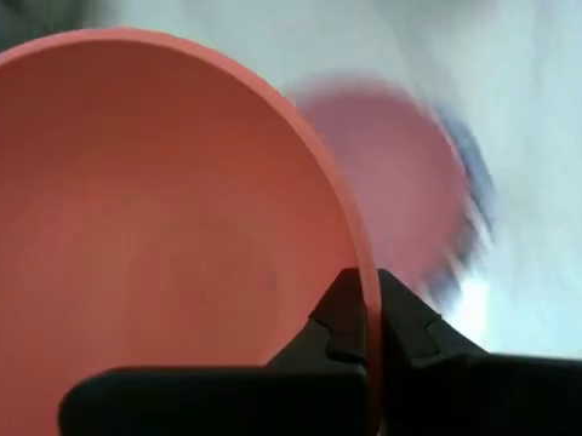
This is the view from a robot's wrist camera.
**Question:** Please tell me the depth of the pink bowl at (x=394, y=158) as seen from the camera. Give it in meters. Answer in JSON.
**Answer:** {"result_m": 0.323}

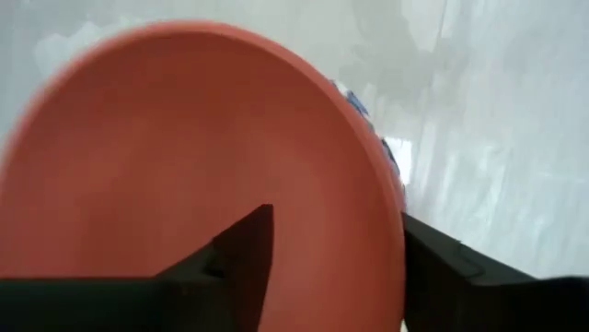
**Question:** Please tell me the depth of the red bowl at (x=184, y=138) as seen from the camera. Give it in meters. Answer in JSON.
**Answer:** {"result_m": 0.118}

